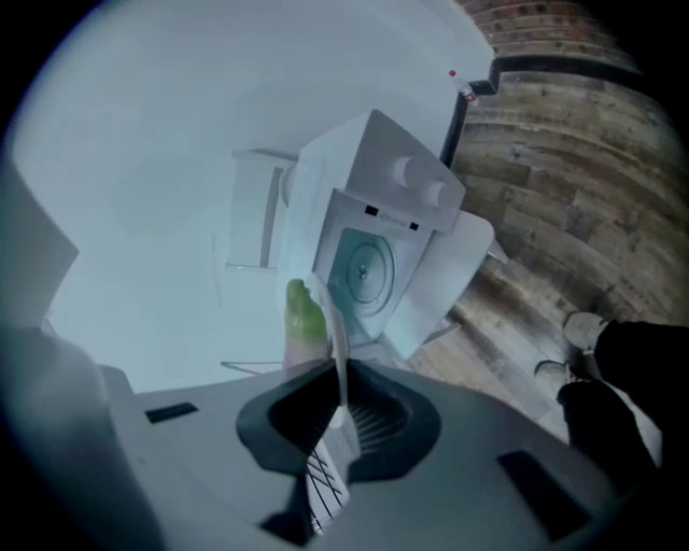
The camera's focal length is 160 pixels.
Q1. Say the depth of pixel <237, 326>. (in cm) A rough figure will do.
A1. 58

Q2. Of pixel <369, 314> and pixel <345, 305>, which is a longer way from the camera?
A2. pixel <345, 305>

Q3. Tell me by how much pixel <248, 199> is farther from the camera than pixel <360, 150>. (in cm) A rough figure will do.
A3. 23

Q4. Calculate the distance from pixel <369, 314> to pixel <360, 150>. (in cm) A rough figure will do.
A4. 37

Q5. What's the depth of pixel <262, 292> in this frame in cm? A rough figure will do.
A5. 55

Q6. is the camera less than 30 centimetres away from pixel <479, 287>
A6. nope

